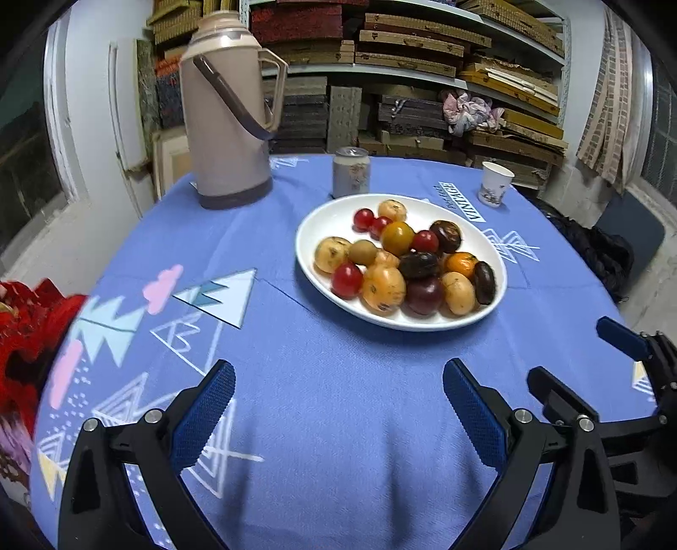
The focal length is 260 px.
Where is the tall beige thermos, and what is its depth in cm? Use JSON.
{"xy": [227, 114], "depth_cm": 31.5}
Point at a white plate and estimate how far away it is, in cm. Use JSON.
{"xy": [315, 220], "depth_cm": 33.2}
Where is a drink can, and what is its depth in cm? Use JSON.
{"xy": [350, 171], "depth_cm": 39.3}
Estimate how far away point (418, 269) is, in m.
0.23
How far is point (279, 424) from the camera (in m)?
0.18
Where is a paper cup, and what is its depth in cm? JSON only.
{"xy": [494, 184], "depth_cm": 43.7}
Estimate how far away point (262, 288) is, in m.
0.29
